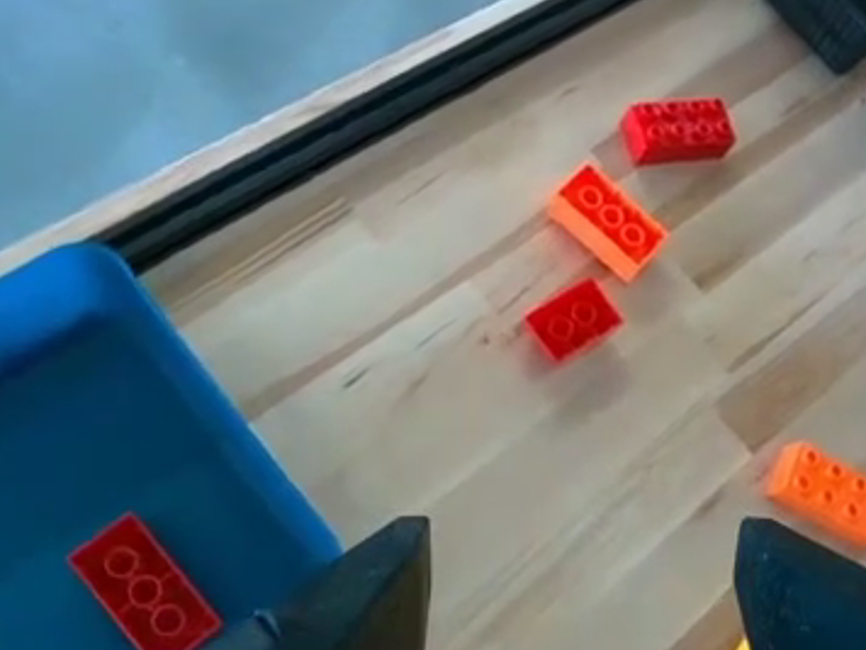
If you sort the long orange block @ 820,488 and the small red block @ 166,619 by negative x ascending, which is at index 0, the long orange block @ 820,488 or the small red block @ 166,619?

the long orange block

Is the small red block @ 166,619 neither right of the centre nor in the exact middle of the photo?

yes

